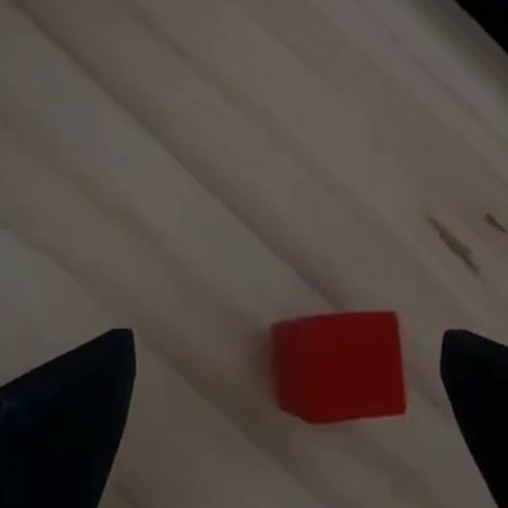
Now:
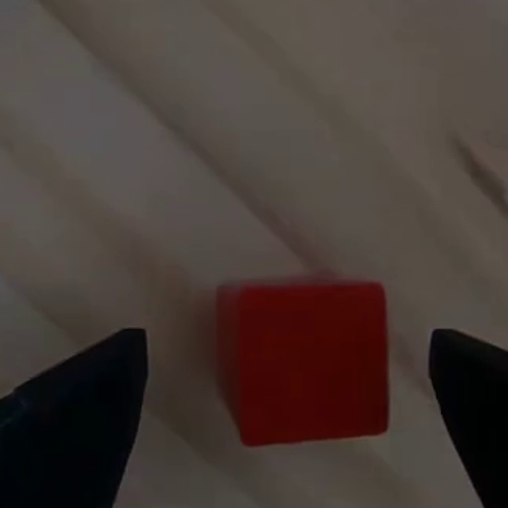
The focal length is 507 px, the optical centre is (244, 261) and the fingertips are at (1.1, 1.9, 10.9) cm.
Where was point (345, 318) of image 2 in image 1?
[370, 337]
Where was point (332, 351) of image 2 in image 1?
[367, 355]
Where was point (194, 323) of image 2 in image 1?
[253, 349]
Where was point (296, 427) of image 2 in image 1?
[344, 408]
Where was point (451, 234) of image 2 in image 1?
[433, 282]
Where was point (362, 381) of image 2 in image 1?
[386, 376]
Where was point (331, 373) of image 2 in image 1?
[365, 370]
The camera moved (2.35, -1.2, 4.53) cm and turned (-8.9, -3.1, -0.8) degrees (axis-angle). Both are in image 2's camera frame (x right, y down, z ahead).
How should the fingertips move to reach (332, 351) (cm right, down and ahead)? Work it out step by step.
In image 1: (367, 355)
Lens distortion: small
With the camera's turn undone = (367, 355) rotated by (8.9, 3.1, 0.8) degrees = (393, 278)
Parallax in y = 278 - 351 = -73 px
Pixels from centre = 278 - 261 = 17 px
Depth = (focal length * move down - pixels from centre * move ahead) / parallax = (507 * (-1.2) - 17 * 4.53) / (-73) = (-608.4 - 77.01) / (-73) = -685.41 / (-73) = 9.4 cm
Right of the camera = (x - centre x) * depth / focal length = (332 - 244) * 9.4 / 507 = 1.6 cm
Down from the camera = (y - centre y) * depth / focal length = (351 - 261) * 9.4 / 507 = 1.7 cm
Offset = (right, down, depth) - fingertips = (1.6, 1.7, 9.4) - (1.1, 1.9, 10.9) = (0.5, -0.2, -1.5) cm
Between the fingers? yes
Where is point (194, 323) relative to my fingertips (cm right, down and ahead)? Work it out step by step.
In image 1: (253, 349)
Lens distortion: small
With the camera's turn undone = (253, 349) rotated by (8.9, 3.1, 0.8) degrees = (280, 270)
Parallax in x = 280 - 194 = 86 px
Pixels from centre = 280 - 244 = 36 px
Depth = (focal length * move right - pixels from centre * move ahead) / parallax = (507 * 2.35 - 36 * 4.53) / 86 = (1191.45 - 163.08) / 86 = 1028.37 / 86 = 12.0 cm
Right of the camera = (x - centre x) * depth / focal length = (194 - 244) * 12.0 / 507 = -1.2 cm
Down from the camera = (y - centre y) * depth / focal length = (323 - 261) * 12.0 / 507 = 1.5 cm
Offset = (right, down, depth) - fingertips = (-1.2, 1.5, 12.0) - (1.1, 1.9, 10.9) = (-2.3, -0.4, 1.1) cm
Between the fingers? maybe
